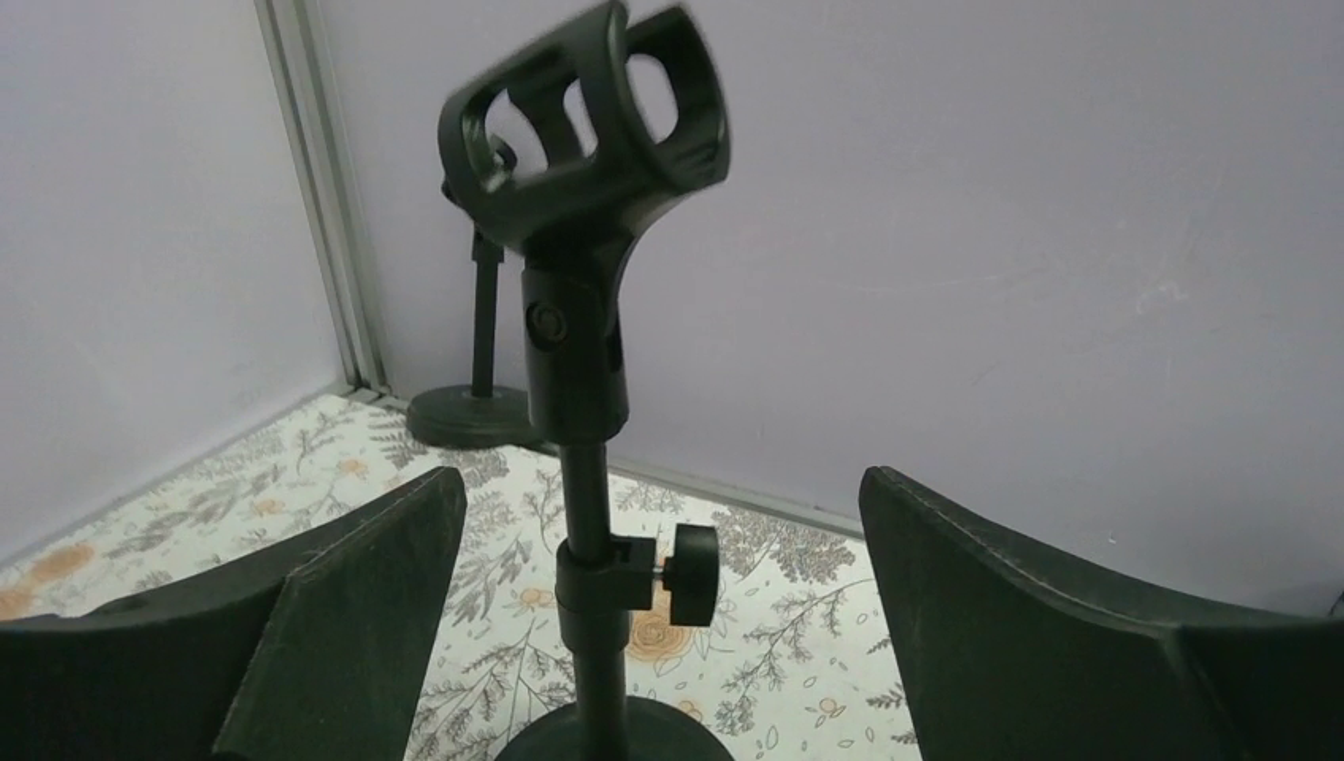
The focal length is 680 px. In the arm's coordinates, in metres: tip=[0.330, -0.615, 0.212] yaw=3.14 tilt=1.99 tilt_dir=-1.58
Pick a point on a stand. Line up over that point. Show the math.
Stand: at (571, 214)
Spot straight below the gripper: (665, 473)
Offset right in the image: about -0.017 m
Offset up in the image: about 0.001 m
Image right, in the arm's axes = (cos(yaw), sin(yaw)) = (cos(3.14), sin(3.14)) = (-1.000, 0.002)
Image up, in the arm's axes = (-sin(yaw), cos(yaw)) = (-0.002, -1.000)
Move = offset right * image right + offset up * image up = -0.017 * (-1.000, 0.002) + 0.001 * (-0.002, -1.000) = (0.017, -0.001) m
Goal = tip + move = (0.330, -0.615) + (0.017, -0.001) = (0.347, -0.616) m
Length of the move = sqrt(0.017^2 + (-0.001)^2) = 0.017 m
Lined up to begin with (within 0.02 m)? 0.017 < 0.02, so yes
